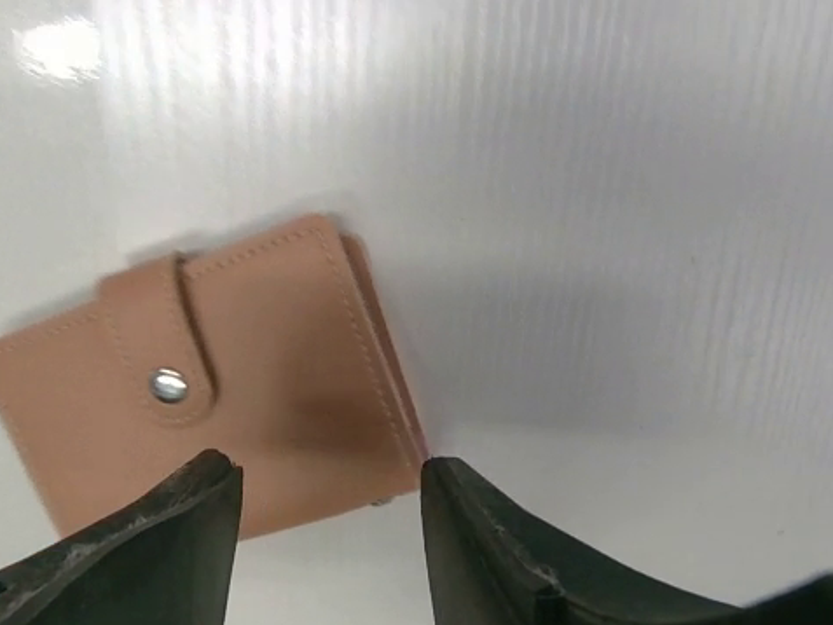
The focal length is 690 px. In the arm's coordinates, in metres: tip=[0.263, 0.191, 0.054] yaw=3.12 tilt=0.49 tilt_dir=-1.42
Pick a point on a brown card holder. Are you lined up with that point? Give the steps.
Brown card holder: pixel (261, 330)
Spot straight below the gripper: (340, 410)
Gap right in the image ≈ -0.020 m
Gap up in the image ≈ 0.020 m
Image right, in the arm's axes = (cos(yaw), sin(yaw)) = (cos(3.12), sin(3.12)) = (-1.000, 0.022)
Image up, in the arm's axes = (-sin(yaw), cos(yaw)) = (-0.022, -1.000)
Move = gap right × image right + gap up × image up = -0.020 × (-1.000, 0.022) + 0.020 × (-0.022, -1.000) = (0.020, -0.020) m
Target = tip + move = (0.263, 0.191) + (0.020, -0.020) = (0.283, 0.171) m
Distance to move = √(0.020² + (-0.020)²) = 0.028 m
Lined up (within 0.02 m)? 0.028 ≥ 0.02, so no
